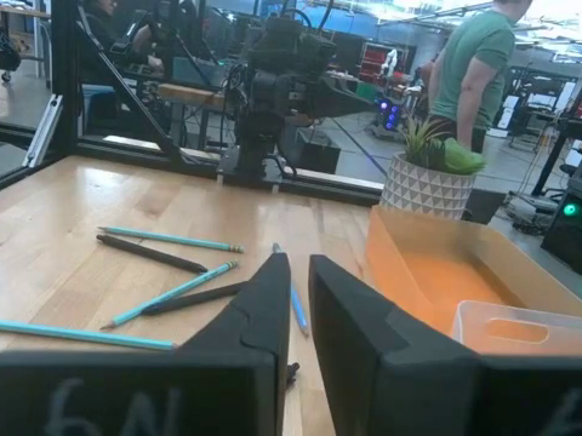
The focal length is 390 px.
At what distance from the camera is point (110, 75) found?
2.223 ft

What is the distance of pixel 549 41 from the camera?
153.83 inches

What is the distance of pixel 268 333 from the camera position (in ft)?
0.214

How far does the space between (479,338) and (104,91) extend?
771 mm

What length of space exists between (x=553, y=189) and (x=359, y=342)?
426.7cm

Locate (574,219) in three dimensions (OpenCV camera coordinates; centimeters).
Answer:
(203.6, 1.4, 300.6)

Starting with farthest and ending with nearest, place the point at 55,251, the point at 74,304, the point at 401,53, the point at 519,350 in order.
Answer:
the point at 401,53 → the point at 55,251 → the point at 519,350 → the point at 74,304

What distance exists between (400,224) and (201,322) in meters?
0.373

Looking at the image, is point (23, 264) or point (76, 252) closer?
point (23, 264)

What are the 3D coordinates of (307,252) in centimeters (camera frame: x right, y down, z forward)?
(2.1, 4.8, 55.3)

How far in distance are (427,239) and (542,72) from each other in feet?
13.972

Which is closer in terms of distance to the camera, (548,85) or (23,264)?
(23,264)

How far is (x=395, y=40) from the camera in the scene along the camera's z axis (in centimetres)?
363.6

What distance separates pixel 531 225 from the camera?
3407 millimetres

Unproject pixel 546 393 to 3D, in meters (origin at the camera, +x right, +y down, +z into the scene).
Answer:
(0.023, 0.016, 0.037)

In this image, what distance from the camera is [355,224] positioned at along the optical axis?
0.698 metres

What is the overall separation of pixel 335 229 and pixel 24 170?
516 mm

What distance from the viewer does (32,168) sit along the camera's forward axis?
0.618 metres

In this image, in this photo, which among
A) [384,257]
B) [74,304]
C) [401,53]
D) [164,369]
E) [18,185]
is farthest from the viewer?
[401,53]

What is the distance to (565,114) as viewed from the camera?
3.071 metres

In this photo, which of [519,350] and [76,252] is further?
[76,252]

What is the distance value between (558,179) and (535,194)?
27.2 cm

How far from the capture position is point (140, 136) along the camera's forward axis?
0.794m
